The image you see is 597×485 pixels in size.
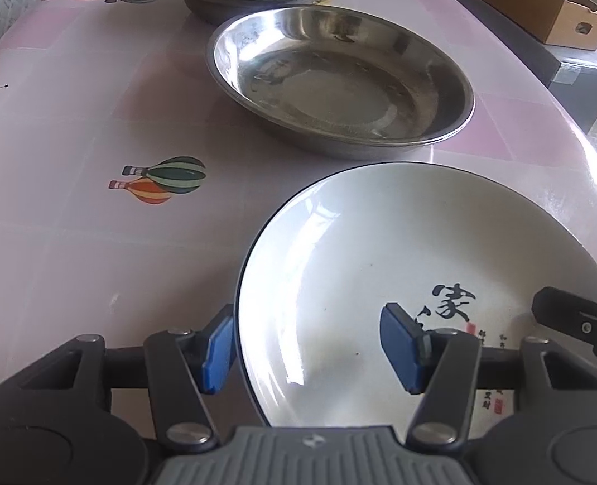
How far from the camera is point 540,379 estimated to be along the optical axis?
7.2 cm

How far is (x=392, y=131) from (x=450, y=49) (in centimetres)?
20.2

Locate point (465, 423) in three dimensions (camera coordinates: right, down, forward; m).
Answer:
(0.029, 0.032, 0.064)

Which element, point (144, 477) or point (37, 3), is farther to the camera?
point (37, 3)

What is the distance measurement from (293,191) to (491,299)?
12.4cm

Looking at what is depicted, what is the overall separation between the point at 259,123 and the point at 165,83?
9.4 cm

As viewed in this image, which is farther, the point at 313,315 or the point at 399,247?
the point at 399,247

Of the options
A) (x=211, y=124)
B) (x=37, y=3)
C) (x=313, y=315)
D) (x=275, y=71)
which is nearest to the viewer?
(x=313, y=315)

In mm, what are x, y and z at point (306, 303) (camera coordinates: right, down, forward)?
(3, 25, 174)

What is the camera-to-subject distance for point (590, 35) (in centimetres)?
73.6

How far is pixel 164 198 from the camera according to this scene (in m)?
0.222

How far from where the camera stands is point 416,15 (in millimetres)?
450

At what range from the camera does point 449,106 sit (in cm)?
28.4

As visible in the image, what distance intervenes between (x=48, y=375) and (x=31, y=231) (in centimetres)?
15.3

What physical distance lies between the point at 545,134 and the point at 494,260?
0.212 metres

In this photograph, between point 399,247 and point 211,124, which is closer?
point 399,247

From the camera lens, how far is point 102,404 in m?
0.070

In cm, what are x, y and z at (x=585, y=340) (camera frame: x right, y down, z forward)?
(12.1, 4.4, 14.3)

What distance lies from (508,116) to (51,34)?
1.450 ft

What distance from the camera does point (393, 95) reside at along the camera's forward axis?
0.313 meters

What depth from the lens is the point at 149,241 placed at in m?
0.204

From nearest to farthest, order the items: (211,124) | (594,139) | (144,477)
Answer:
1. (144,477)
2. (211,124)
3. (594,139)

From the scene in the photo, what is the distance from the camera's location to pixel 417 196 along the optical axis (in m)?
0.201
